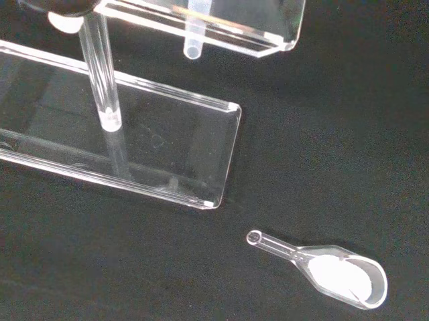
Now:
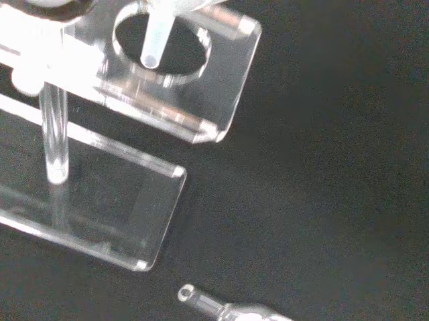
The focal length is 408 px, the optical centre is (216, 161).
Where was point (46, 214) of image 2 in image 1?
[107, 165]
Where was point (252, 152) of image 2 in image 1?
[309, 77]
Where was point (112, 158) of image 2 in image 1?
[162, 100]
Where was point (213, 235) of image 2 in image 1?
[276, 169]
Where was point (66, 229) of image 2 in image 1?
[127, 176]
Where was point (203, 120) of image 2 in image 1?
[265, 33]
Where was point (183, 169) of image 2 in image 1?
[237, 104]
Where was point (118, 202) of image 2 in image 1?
[175, 145]
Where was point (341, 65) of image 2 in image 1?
out of view
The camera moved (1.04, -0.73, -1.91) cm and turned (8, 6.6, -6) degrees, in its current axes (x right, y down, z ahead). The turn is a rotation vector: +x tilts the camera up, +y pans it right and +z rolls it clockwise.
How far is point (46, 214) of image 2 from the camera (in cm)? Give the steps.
Match in image 1: (107, 165)
Lens distortion: small
Without the rotation = (107, 165) rotated by (-8, -6.6, 6) degrees = (51, 209)
Shift in x = 51 - 46 = 5 px, too small to triangulate
Depth by eye ~ 33.1 cm
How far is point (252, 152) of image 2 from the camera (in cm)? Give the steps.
Match in image 1: (309, 77)
Lens distortion: small
Without the rotation = (309, 77) rotated by (-8, -6.6, 6) degrees = (264, 143)
Shift in x = 264 - 252 = 12 px
Pixels from centre = 264 - 216 = 48 px
Depth = (focal length * move right - pixels from centre * move ahead) / shift = (408 * 1.04 - 48 * (-1.91)) / 12 = (424.32 - (-91.68)) / 12 = 516 / 12 = 43.0 cm
